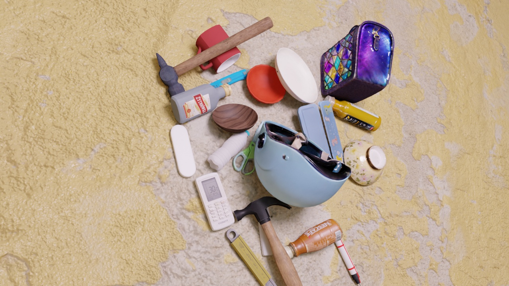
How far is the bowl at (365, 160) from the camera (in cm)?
107.2
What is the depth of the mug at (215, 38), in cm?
99.2
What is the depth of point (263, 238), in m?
0.917
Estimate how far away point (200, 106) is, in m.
0.918
